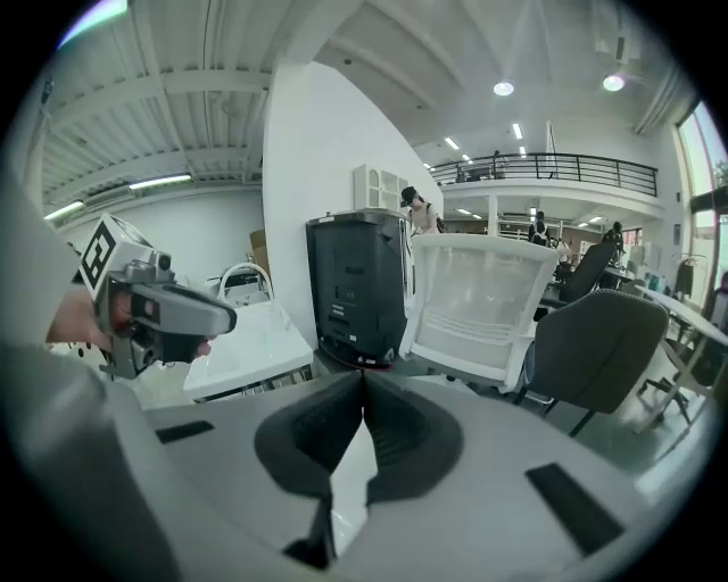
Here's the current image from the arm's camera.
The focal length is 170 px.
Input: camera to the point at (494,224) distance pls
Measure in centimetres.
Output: Around 383.7 centimetres.
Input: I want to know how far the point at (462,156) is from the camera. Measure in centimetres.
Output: Around 415.1 centimetres.
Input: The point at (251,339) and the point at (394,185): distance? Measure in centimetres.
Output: Around 261.3 centimetres.
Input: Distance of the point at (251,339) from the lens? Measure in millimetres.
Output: Around 660 millimetres.
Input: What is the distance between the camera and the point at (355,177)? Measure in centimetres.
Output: Around 208.4 centimetres.
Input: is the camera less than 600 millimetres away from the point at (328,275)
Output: No.
